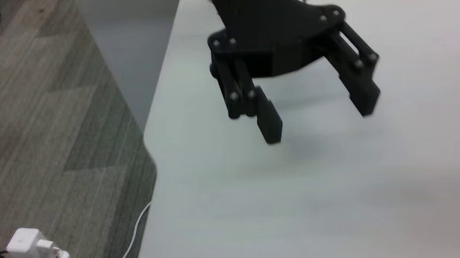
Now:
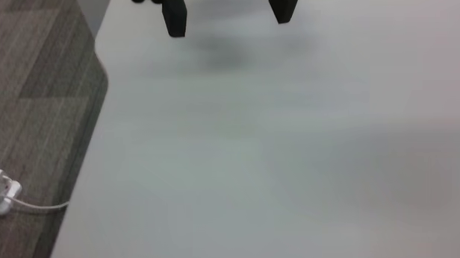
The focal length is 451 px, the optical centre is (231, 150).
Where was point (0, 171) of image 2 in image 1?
[51, 243]
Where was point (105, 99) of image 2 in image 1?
[157, 188]
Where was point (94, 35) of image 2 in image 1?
[133, 114]
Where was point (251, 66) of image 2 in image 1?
[277, 150]
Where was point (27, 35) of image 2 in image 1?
[68, 112]
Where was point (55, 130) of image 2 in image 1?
[98, 199]
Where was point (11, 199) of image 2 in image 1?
out of view
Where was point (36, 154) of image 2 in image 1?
[82, 223]
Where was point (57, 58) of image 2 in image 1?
[96, 131]
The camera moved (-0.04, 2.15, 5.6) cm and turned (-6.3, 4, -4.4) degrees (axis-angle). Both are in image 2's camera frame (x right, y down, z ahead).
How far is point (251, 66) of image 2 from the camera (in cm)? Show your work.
In image 1: (277, 150)
Lens distortion: small
With the camera's turn undone = (277, 150) rotated by (6.3, -4, 4.4) degrees = (247, 103)
Shift in y = 103 - 66 = 37 px
Pixels from centre = 103 - 150 = -47 px
Depth = (focal length * move down - pixels from centre * move ahead) / shift = (451 * 2.15 - (-47) * 5.6) / 37 = (969.65 - (-263.2)) / 37 = 1232.85 / 37 = 33.3 cm
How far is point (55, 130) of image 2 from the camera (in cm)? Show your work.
In image 1: (98, 199)
Lens distortion: small
With the camera's turn undone = (98, 199) rotated by (6.3, -4, 4.4) degrees = (62, 138)
Shift in y = 138 - 130 = 8 px, too small to triangulate
Depth ~ 135.6 cm
